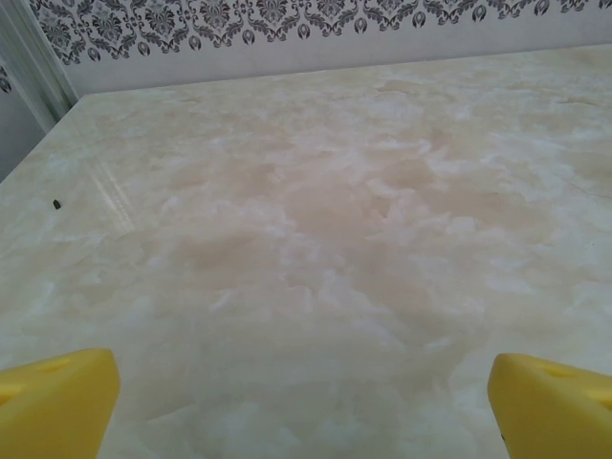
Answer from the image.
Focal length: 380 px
What is the distance between the camera and pixel [315, 412], in cm? Format: JSON
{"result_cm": 16.9}
At what distance from the camera does pixel [126, 308] appear, in cm? Format: JSON
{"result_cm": 22.2}
I want the depth gap: how far behind pixel [438, 321] is pixel [275, 35], in cm? Format: JSON
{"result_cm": 20.5}
